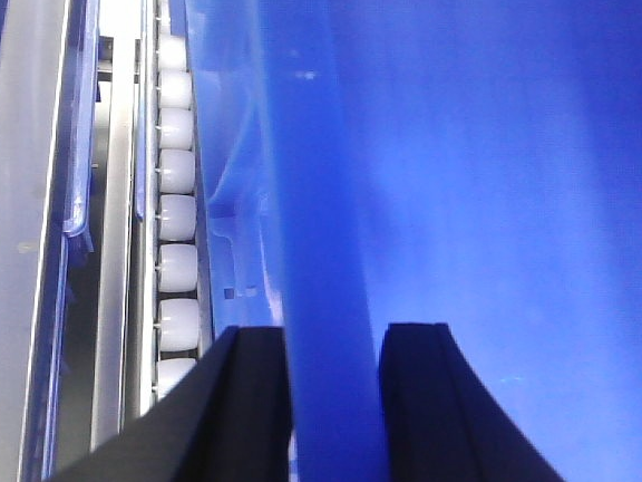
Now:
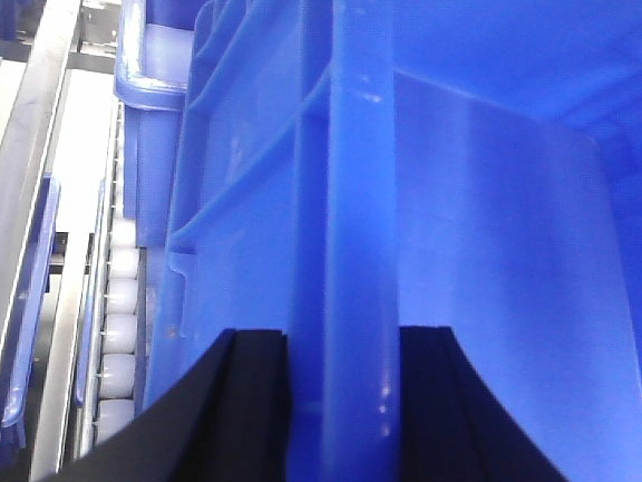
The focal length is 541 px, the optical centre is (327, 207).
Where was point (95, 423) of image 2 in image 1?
[156, 265]
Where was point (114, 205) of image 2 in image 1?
[159, 17]
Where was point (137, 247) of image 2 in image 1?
[188, 71]
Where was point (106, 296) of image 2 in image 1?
[158, 127]
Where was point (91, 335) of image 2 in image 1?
[146, 170]
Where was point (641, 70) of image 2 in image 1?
out of view
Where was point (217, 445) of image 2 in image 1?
on the gripper
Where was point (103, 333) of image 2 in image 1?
[158, 168]
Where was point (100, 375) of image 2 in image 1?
[159, 214]
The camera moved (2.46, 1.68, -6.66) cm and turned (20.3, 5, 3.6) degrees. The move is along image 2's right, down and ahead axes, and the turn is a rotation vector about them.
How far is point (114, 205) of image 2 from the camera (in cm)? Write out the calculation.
In image 1: (159, 17)
Lens distortion: small
Corrected for the turn = (159, 17) rotated by (-20.3, -5, -3.6) degrees = (111, 225)
Shift in y = 225 - 205 = 20 px
Pixels from centre = 225 - 207 = 18 px
Depth = (focal length × move down - pixels from centre × move ahead) / shift = (541 × 1.68 - 18 × (-6.66)) / 20 = (908.88 - (-119.88)) / 20 = 1028.76 / 20 = 51.4 cm
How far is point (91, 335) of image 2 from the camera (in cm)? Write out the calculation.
In image 1: (146, 170)
Lens distortion: small
Corrected for the turn = (146, 170) rotated by (-20.3, -5, -3.6) degrees = (86, 383)
Shift in y = 383 - 335 = 48 px
Pixels from centre = 383 - 207 = 176 px
Depth = (focal length × move down - pixels from centre × move ahead) / shift = (541 × 1.68 - 176 × (-6.66)) / 48 = (908.88 - (-1172.16)) / 48 = 2081.04 / 48 = 43.4 cm
